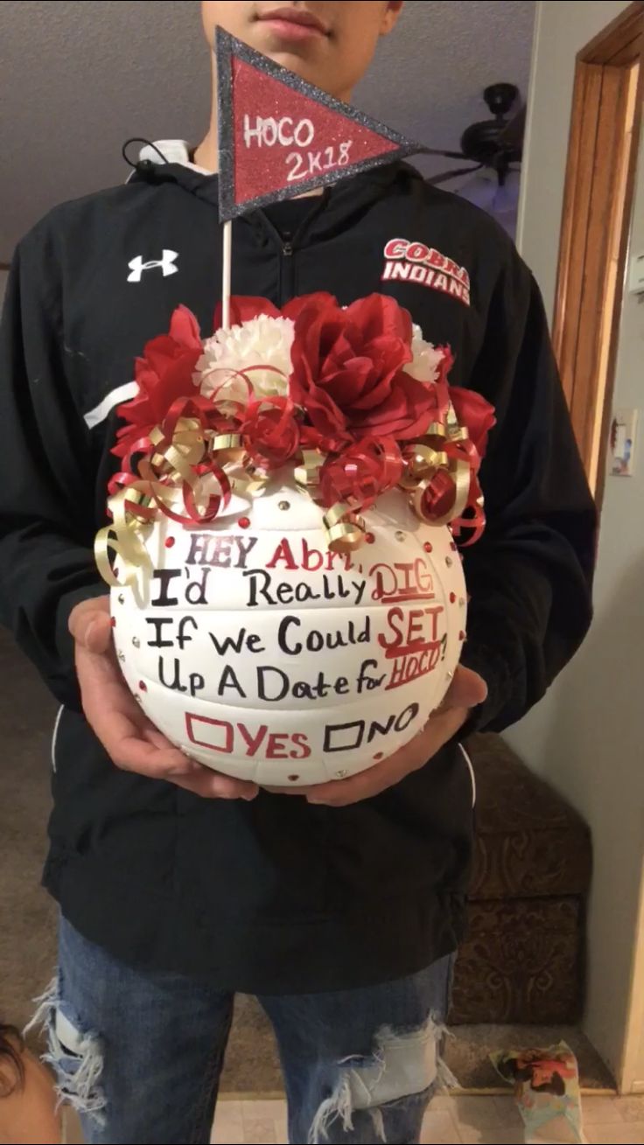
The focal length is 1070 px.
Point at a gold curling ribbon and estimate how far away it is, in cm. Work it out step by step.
Location: (122, 541)
Endpoints: (117, 588), (129, 485)
Size in the image = √((129 - 117)² + (588 - 485)²) = 104 px
Physical size ≈ 6.3 cm
Depth = focal length × physical size / size in the image = 1070 × 6.3 / 104 = 64.8 cm
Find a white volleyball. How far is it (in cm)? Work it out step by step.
Location: (290, 638)
Endpoints: (118, 652), (462, 621)
Size in the image = √((462 - 118)² + (652 - 621)²) = 345 px
Physical size ≈ 20.9 cm
Depth = focal length × physical size / size in the image = 1070 × 20.9 / 345 = 64.8 cm
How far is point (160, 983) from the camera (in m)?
0.84
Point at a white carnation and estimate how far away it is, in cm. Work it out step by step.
Location: (248, 355)
Endpoints: (196, 373), (292, 341)
Size in the image = √((292 - 196)² + (373 - 341)²) = 101 px
Physical size ≈ 6.1 cm
Depth = focal length × physical size / size in the image = 1070 × 6.1 / 101 = 64.6 cm
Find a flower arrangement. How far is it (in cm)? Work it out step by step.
Location: (296, 421)
Endpoints: (117, 437), (485, 403)
Size in the image = √((485 - 117)² + (437 - 403)²) = 370 px
Physical size ≈ 22.0 cm
Depth = focal length × physical size / size in the image = 1070 × 22.0 / 370 = 63.6 cm
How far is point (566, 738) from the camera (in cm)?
89.2
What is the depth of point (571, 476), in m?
0.84
